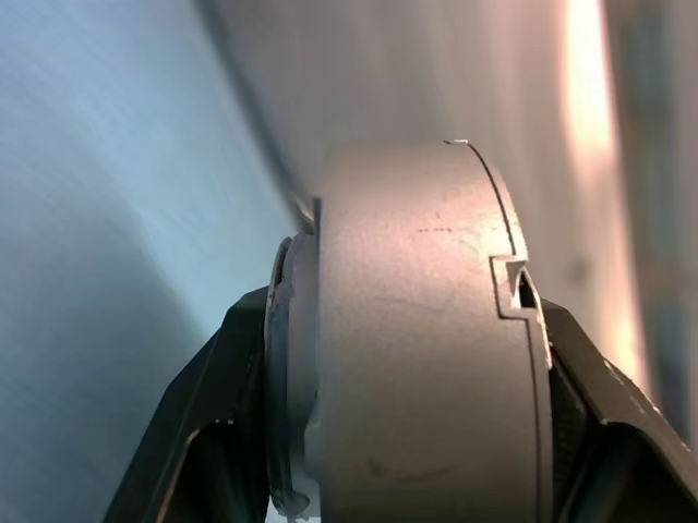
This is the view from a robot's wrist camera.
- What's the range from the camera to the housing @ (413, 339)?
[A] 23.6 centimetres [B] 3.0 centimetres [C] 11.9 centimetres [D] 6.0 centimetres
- D
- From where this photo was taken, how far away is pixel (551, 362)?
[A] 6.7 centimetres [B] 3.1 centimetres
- A
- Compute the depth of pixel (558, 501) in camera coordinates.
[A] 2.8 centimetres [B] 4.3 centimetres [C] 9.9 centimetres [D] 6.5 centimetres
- D
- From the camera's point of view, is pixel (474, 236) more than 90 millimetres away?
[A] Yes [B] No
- B
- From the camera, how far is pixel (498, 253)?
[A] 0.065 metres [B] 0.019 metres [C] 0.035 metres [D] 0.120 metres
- A
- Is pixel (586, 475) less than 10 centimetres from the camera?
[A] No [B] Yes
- B
